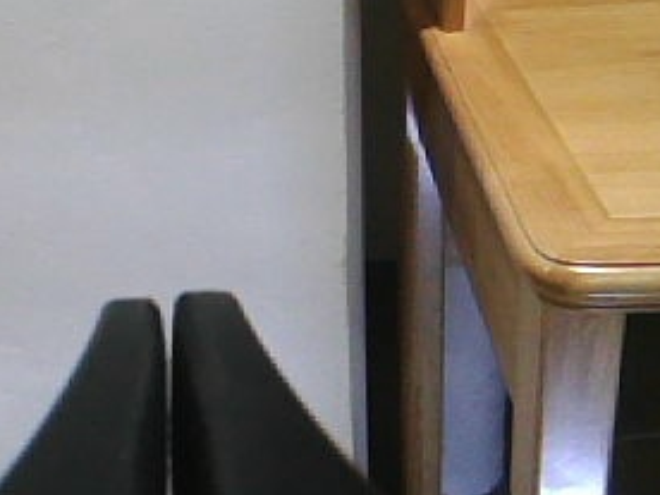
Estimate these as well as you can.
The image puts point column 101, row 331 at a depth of 10.7 centimeters.
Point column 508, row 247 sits 58.5 centimeters from the camera.
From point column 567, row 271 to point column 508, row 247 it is 3.9 centimeters.
